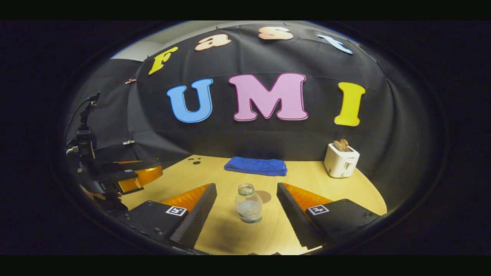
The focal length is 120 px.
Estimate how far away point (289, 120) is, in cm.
53.7
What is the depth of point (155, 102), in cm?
53.5
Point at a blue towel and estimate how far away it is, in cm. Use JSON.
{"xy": [271, 167], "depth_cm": 65.2}
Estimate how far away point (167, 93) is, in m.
0.505
